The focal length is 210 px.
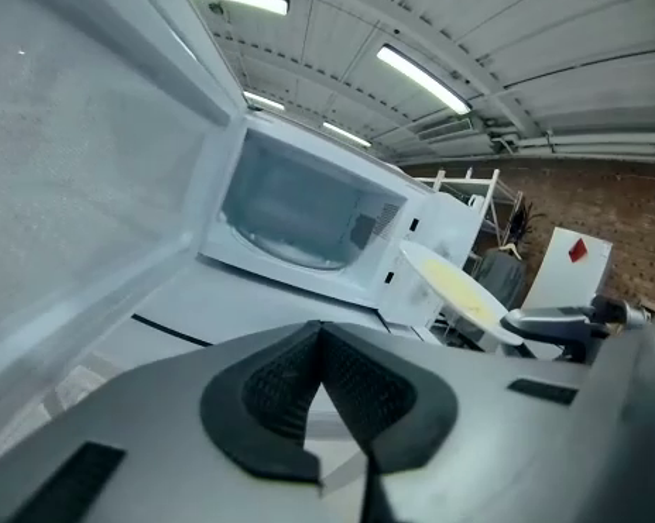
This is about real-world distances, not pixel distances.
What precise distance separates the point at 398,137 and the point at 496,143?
1765mm

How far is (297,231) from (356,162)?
318 millimetres

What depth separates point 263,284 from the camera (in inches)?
13.19

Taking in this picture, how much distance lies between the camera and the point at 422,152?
11.371ft

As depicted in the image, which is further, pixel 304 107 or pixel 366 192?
pixel 304 107

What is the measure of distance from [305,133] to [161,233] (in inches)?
8.76

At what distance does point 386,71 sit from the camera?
1.980m

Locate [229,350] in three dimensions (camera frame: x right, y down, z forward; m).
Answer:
(-0.037, 0.036, 0.078)

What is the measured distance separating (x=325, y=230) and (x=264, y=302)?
334 millimetres

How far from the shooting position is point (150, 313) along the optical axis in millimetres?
179

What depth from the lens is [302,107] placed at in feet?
11.507

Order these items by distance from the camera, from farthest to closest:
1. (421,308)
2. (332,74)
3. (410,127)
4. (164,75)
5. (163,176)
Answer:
(410,127) > (332,74) > (421,308) > (163,176) > (164,75)

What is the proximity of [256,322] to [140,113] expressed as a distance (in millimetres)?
240

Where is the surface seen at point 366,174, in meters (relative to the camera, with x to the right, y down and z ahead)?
(0.060, -0.131, 0.301)

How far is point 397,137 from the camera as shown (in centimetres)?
341.9

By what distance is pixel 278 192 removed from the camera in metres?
0.523

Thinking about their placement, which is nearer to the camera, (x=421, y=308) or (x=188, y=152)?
(x=188, y=152)

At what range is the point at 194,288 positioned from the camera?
248mm

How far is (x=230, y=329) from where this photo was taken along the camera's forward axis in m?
0.226

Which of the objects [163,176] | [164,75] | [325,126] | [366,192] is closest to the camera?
[164,75]

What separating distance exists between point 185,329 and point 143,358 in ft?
0.176

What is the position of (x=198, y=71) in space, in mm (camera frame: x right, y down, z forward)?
(-92, -131, 97)

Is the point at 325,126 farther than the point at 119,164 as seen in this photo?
Yes
